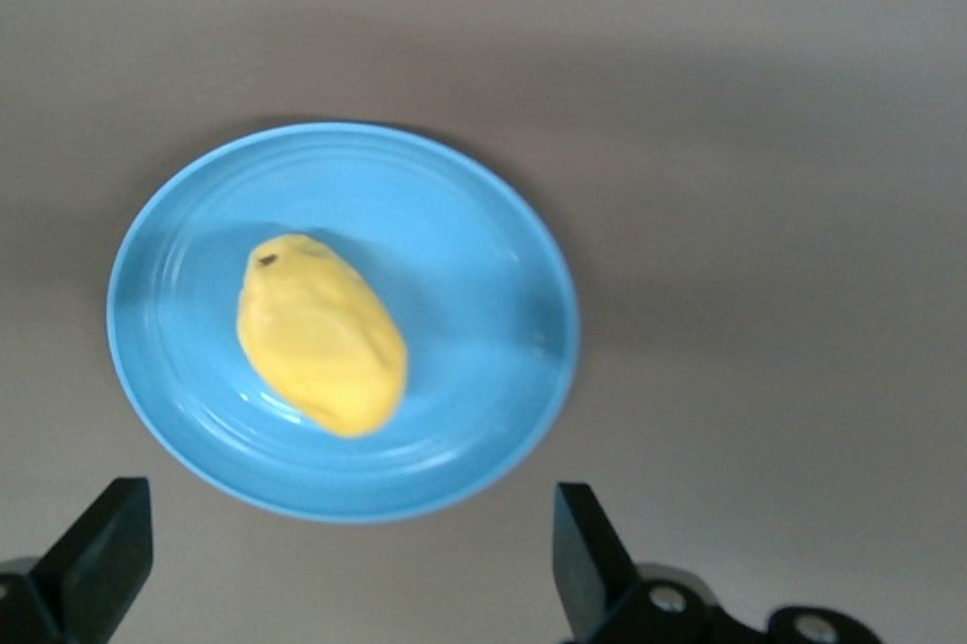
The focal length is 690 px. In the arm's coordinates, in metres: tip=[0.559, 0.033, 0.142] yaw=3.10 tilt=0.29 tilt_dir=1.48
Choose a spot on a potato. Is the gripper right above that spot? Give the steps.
Potato: pixel (320, 334)
Where the gripper would land: (379, 263)
Gap right in the image ~ -0.020 m
Gap up in the image ~ -0.009 m
Image right, in the arm's axes = (cos(yaw), sin(yaw)) = (cos(3.10), sin(3.10)) = (-0.999, 0.042)
Image up, in the arm's axes = (-sin(yaw), cos(yaw)) = (-0.042, -0.999)
Move = gap right * image right + gap up * image up = -0.020 * (-0.999, 0.042) + (-0.009) * (-0.042, -0.999) = (0.020, 0.008) m
Goal = tip + move = (0.559, 0.033) + (0.020, 0.008) = (0.579, 0.041) m
Length of the move = sqrt(0.020**2 + 0.008**2) = 0.022 m
Lined up (within 0.02 m)? 0.022 >= 0.02, so no
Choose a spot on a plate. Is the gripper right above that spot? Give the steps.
Plate: pixel (488, 281)
Where the gripper would land: (379, 263)
Gap right in the image ~ 0.045 m
Gap up in the image ~ -0.007 m
Image right, in the arm's axes = (cos(yaw), sin(yaw)) = (cos(3.10), sin(3.10)) = (-0.999, 0.042)
Image up, in the arm's axes = (-sin(yaw), cos(yaw)) = (-0.042, -0.999)
Move = gap right * image right + gap up * image up = 0.045 * (-0.999, 0.042) + (-0.007) * (-0.042, -0.999) = (-0.045, 0.009) m
Goal = tip + move = (0.559, 0.033) + (-0.045, 0.009) = (0.514, 0.042) m
Length of the move = sqrt((-0.045)**2 + 0.009**2) = 0.046 m
Lined up (within 0.02 m)? 0.046 >= 0.02, so no
